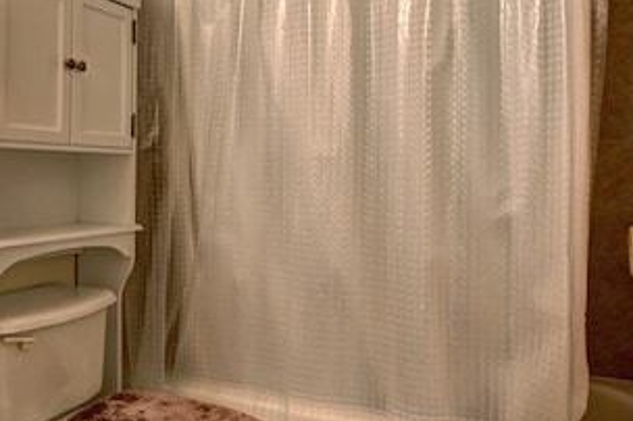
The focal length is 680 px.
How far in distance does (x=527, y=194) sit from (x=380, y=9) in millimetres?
590

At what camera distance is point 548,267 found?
1.68m

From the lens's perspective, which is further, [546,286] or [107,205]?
[107,205]

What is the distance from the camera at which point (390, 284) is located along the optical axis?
1.82 meters

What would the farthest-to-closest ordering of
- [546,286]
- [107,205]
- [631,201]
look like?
1. [631,201]
2. [107,205]
3. [546,286]

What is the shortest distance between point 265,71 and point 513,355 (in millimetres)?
967

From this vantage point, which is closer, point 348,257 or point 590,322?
point 348,257

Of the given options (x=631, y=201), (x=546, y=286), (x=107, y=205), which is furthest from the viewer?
(x=631, y=201)

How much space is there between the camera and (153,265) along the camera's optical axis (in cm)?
205

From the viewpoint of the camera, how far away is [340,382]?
1891mm

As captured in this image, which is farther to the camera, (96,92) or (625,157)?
(625,157)

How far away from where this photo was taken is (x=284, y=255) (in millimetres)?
1899

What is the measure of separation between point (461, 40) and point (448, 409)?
914 millimetres

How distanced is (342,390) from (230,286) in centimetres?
43

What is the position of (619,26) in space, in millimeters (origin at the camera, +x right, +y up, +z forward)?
(943, 583, 2398)

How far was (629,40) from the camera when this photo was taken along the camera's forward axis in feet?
7.84

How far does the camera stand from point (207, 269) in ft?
6.47

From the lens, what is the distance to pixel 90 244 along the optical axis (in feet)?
5.85

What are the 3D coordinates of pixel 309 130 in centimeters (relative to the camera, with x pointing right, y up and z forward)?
(-3, 21, 186)

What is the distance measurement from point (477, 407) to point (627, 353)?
0.88 meters

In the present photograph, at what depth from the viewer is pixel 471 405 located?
1781 mm

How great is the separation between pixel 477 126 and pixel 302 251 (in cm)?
54

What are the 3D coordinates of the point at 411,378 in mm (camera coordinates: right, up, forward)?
(235, -434, 1801)
